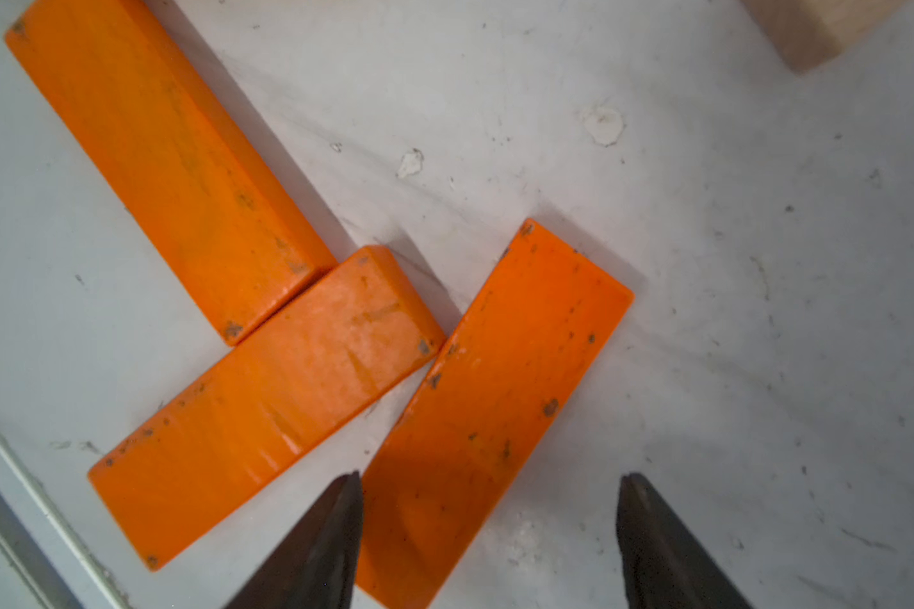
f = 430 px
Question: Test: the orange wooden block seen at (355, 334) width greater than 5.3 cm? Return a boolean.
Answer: False

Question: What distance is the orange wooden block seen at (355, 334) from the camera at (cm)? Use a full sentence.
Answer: Looking through the camera, the orange wooden block seen at (355, 334) is about 9.6 cm away.

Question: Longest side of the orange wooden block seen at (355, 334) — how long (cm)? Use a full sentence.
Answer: The span of the orange wooden block seen at (355, 334) along its longest direction is 8.6 cm.

